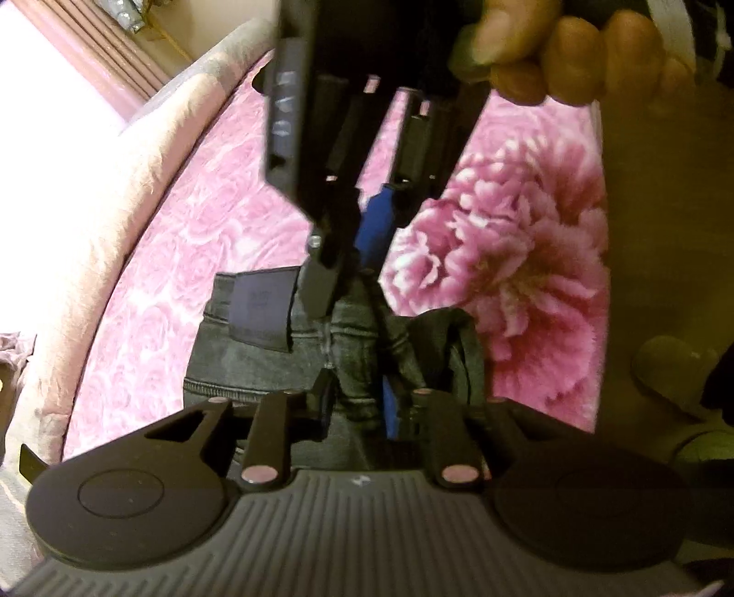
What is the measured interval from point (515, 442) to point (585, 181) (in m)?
0.251

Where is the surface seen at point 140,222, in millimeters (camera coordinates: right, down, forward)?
(-448, -155, 554)

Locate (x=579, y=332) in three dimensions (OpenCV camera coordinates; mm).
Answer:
(135, 20, 186)

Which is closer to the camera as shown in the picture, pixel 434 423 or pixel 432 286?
pixel 434 423

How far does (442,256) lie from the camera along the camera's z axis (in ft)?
0.843

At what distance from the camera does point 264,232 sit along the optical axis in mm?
369

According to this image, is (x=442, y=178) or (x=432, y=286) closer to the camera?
(x=442, y=178)

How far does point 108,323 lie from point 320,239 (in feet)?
1.914

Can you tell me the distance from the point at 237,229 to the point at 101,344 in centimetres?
37.2

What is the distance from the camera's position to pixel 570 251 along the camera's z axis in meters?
0.209

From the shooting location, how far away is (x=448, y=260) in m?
0.253

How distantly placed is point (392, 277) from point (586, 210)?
16.6 centimetres

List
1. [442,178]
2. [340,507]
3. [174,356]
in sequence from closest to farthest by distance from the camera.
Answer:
1. [340,507]
2. [442,178]
3. [174,356]

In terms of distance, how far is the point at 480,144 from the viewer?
11.37 inches

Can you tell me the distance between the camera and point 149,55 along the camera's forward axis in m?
1.395

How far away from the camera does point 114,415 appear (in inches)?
14.67

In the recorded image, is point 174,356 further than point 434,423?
Yes

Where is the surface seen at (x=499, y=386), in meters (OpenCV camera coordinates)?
(0.085, 0.055, 0.202)

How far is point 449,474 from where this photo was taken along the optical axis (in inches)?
2.37

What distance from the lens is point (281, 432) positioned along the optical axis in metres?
0.077

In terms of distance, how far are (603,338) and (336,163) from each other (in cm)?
18.7

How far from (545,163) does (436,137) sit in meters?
0.168

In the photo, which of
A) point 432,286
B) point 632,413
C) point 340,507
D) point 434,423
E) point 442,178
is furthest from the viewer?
point 632,413
